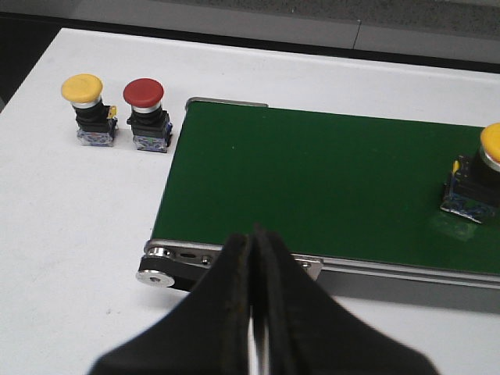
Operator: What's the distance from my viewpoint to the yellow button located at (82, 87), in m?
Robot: 0.370 meters
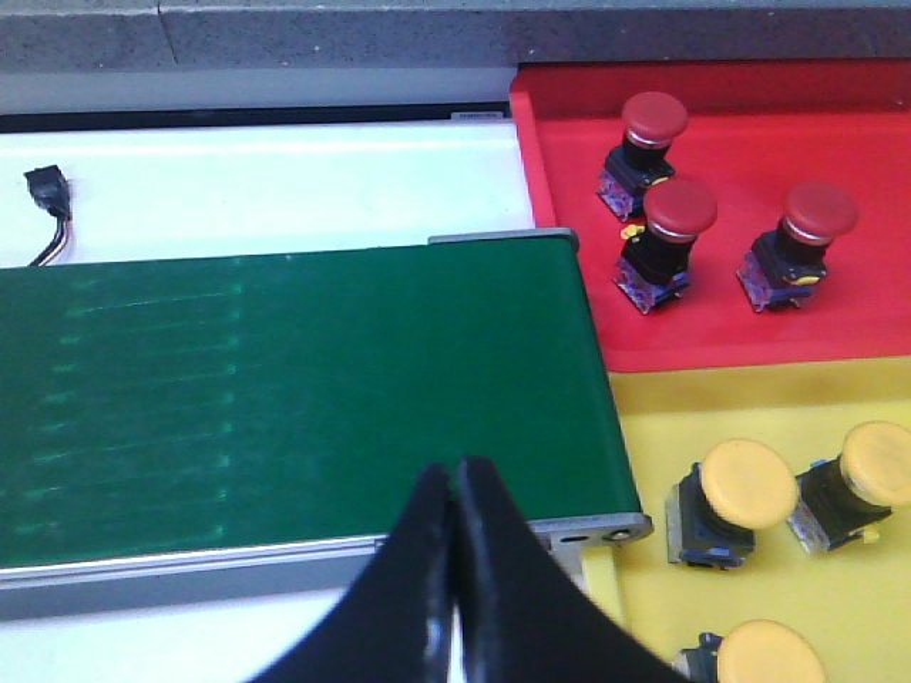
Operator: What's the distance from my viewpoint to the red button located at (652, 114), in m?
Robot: 0.409 meters
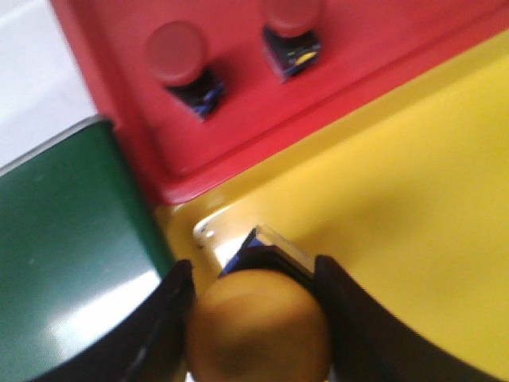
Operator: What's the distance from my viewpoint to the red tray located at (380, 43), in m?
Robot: 0.307 meters
